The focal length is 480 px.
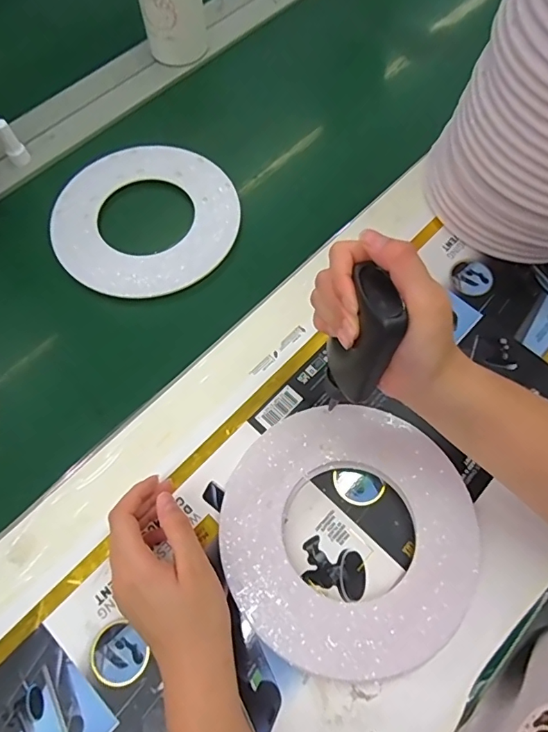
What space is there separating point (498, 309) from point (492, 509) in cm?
18.9

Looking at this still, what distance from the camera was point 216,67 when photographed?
0.582 m

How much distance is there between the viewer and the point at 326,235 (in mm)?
613

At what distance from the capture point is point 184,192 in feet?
1.730

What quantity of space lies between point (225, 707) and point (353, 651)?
3.71 inches

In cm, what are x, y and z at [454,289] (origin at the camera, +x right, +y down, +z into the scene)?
(17.8, -7.5, 47.7)

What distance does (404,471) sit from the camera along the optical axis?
1.282 feet

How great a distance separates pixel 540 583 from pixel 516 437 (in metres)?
0.149

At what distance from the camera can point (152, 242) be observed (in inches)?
19.87

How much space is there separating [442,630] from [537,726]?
0.299 feet

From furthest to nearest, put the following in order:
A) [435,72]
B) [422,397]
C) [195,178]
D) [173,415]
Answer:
[435,72], [195,178], [173,415], [422,397]

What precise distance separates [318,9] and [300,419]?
0.504m

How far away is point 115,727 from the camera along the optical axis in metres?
0.340

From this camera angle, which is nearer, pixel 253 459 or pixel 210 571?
pixel 210 571

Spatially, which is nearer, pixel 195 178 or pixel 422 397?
pixel 422 397

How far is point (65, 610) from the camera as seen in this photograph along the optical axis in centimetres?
36.4

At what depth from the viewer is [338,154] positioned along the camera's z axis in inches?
23.66

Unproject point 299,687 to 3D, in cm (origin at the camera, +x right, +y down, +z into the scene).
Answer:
(1.8, 23.0, 34.6)

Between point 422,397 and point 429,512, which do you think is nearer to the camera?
point 422,397

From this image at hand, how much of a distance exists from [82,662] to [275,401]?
245 millimetres

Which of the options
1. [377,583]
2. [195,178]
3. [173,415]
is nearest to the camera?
[377,583]

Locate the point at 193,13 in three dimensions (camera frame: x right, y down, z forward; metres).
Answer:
(-0.097, -0.421, 0.578)

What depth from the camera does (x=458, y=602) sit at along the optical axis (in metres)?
0.353
